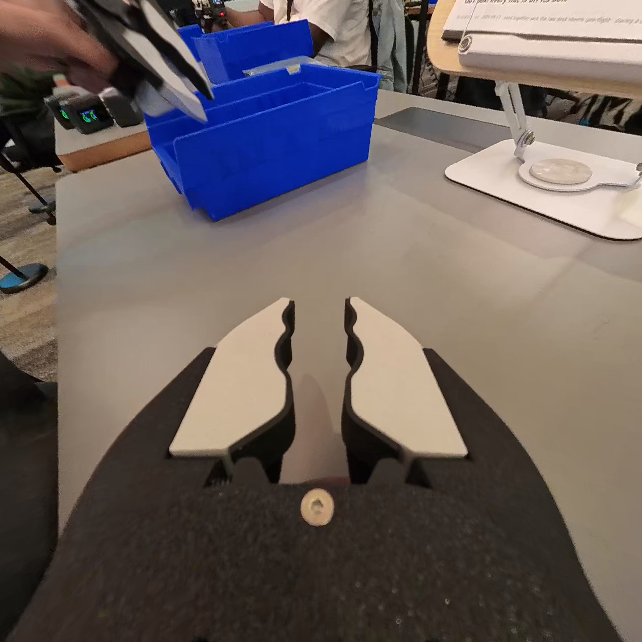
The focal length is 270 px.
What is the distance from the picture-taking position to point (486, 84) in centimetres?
129.4

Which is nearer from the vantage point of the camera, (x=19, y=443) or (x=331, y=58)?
(x=19, y=443)

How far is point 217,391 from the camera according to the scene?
77mm

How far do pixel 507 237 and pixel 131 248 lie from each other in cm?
44.1

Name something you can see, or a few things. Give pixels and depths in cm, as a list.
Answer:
- grey table [451, 295]: 24.0 cm
- bin [271, 163]: 34.9 cm
- white stand [542, 194]: 31.5 cm

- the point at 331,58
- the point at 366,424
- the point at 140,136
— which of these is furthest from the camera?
the point at 331,58

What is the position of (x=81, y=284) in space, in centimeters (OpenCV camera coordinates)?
(-27.5, -4.2, 31.0)

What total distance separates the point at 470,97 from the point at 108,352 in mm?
1888

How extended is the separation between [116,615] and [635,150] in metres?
0.609

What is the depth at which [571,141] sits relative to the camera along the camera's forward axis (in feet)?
1.292

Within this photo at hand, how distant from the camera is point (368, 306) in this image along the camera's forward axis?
118 mm

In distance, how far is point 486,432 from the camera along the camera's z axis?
2.62 inches

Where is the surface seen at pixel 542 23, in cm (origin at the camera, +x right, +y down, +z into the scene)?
(18.4, -24.7, 22.4)

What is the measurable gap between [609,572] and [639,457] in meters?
0.065

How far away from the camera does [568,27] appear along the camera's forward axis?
8.35 inches

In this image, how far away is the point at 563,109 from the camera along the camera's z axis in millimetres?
2177

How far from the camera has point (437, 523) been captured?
47 mm

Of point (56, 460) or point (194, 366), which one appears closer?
point (194, 366)
